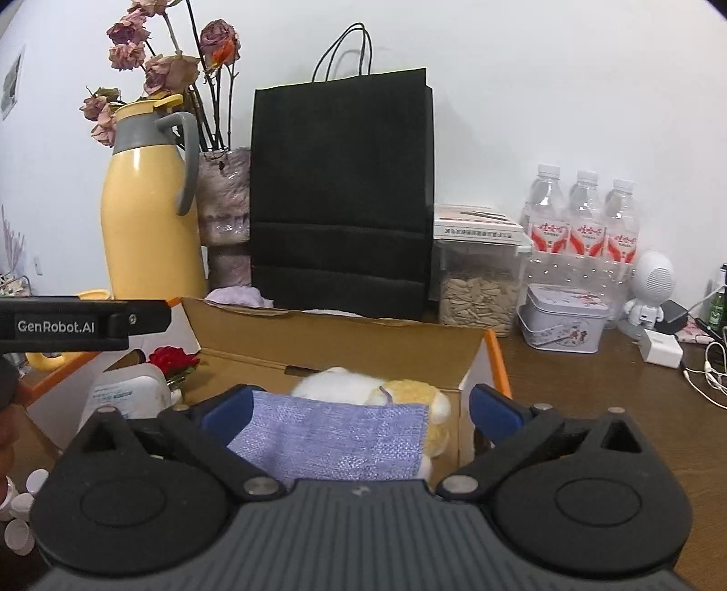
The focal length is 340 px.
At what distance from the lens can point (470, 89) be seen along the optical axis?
0.404m

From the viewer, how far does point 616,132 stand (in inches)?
13.88

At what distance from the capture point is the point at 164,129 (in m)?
0.321

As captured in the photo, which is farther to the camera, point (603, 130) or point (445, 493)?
point (603, 130)

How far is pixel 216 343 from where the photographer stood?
13.90 inches

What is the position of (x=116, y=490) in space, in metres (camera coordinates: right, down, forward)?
(-0.045, 0.034, 0.043)

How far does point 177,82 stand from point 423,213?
37.3 cm

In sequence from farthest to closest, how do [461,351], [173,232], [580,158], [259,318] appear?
[580,158], [173,232], [259,318], [461,351]

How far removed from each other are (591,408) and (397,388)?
211 millimetres

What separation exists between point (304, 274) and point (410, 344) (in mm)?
221

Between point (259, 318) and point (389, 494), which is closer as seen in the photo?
point (389, 494)

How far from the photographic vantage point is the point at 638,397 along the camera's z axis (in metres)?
0.267

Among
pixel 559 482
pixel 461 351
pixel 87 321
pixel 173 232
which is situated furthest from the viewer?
pixel 173 232

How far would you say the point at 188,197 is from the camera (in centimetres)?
34.2

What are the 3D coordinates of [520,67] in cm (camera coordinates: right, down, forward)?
(23.0, -34.6, 36.6)

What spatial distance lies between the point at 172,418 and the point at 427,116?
1.249 ft

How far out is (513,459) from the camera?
0.063 m

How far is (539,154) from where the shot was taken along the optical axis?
16.15 inches

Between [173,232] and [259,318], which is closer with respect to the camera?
[259,318]

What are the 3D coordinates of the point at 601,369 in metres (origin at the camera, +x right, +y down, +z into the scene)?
(0.283, 0.078, 0.324)

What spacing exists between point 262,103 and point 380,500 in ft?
1.605

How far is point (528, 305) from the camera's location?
395 millimetres

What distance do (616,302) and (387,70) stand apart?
49.6cm
